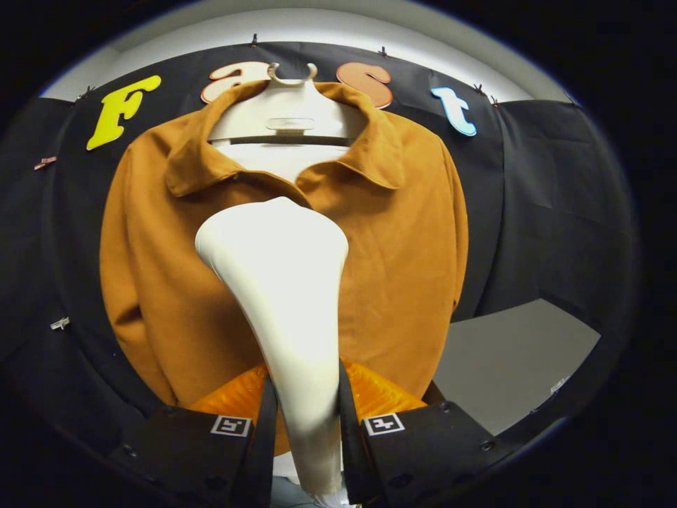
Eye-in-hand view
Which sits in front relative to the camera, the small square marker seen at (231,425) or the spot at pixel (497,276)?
The small square marker seen at (231,425) is closest.
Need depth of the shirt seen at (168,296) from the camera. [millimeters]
The camera is 169 mm from the shirt seen at (168,296).
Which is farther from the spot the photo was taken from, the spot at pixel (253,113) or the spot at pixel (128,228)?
It's the spot at pixel (253,113).
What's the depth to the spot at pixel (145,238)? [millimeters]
The depth is 157 mm.
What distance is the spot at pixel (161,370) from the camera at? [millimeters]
173 mm.
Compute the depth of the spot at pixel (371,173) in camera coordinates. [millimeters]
The camera is 191 mm from the spot at pixel (371,173).
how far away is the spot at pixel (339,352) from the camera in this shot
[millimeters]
Its depth is about 224 mm.
